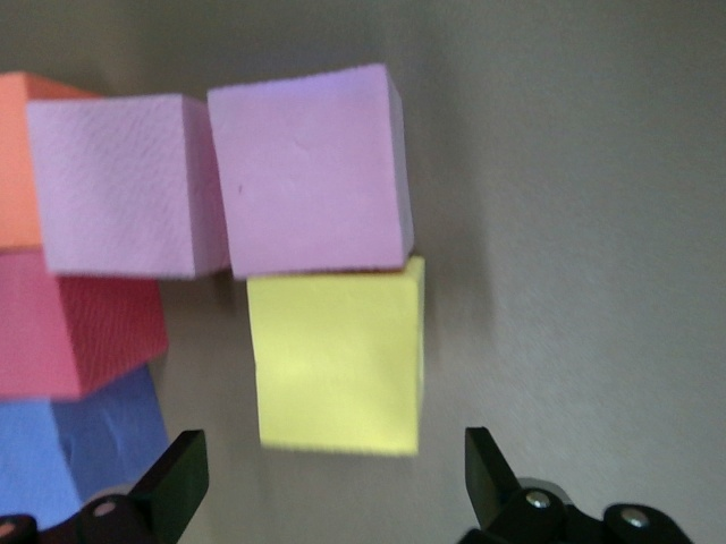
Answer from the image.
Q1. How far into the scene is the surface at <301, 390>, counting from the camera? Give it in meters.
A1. 0.15 m.

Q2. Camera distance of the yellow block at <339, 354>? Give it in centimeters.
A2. 15 cm.

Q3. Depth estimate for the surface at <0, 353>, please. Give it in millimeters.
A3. 170 mm.

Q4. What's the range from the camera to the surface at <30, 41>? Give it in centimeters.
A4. 21 cm.

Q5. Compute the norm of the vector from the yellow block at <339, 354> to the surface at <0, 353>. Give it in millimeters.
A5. 136 mm.

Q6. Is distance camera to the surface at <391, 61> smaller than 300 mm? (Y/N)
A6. Y.

